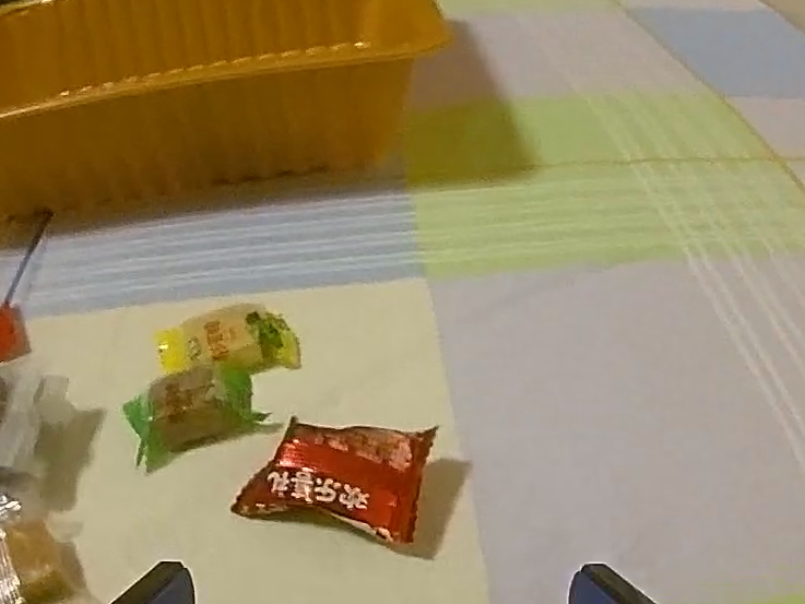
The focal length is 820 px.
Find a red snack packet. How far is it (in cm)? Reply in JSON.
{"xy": [362, 476], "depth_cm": 21.1}
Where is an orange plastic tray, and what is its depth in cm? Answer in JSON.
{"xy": [186, 78], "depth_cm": 29.5}
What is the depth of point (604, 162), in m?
0.345
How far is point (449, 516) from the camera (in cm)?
21.6
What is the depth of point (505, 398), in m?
0.246
